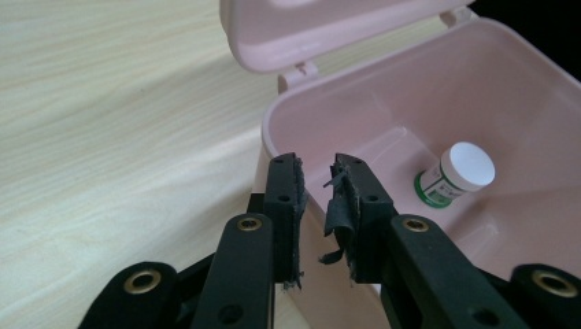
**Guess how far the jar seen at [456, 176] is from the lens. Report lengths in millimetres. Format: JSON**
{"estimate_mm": 234}

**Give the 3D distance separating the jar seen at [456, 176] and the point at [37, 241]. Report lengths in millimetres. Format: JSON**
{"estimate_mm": 306}

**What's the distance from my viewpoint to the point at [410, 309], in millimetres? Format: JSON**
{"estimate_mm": 67}

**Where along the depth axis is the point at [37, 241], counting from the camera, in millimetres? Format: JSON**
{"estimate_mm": 197}

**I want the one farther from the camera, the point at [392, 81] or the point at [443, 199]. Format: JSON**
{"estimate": "point at [443, 199]"}

